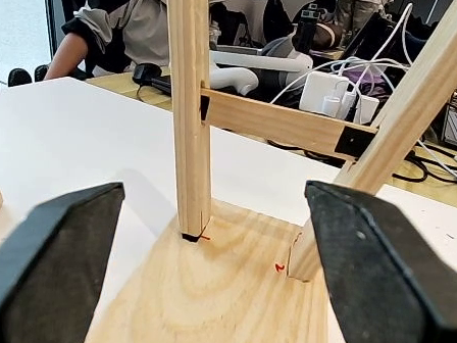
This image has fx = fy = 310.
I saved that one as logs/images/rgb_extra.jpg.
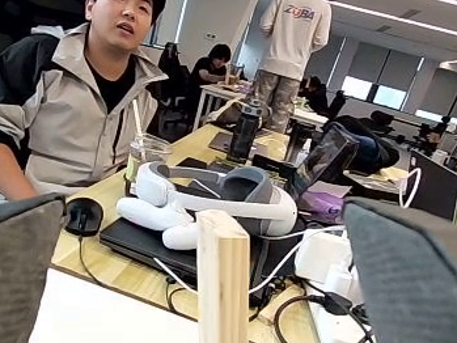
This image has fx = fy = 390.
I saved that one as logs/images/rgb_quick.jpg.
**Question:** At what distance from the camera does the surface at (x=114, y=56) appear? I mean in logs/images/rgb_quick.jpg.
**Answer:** About 103.2cm.

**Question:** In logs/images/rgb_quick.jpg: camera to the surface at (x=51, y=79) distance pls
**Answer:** About 95.7cm.

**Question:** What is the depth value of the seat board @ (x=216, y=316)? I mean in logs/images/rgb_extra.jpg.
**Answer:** About 19.5cm.

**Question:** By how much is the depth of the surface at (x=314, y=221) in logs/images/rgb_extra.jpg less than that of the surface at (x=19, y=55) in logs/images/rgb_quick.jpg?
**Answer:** 84.4cm.

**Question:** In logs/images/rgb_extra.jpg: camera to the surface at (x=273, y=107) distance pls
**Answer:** About 21.4cm.

